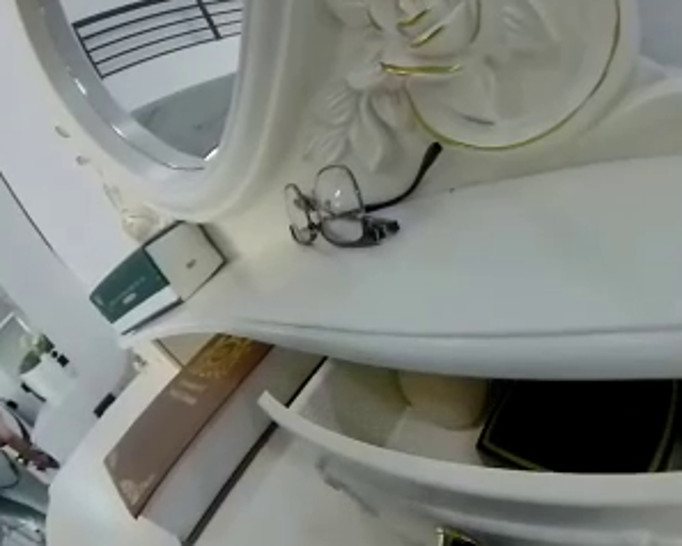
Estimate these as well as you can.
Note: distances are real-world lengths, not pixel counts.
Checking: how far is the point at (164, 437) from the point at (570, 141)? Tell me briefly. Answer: 32.7 cm
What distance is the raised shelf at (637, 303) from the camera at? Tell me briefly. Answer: Looks like 6.1 cm.
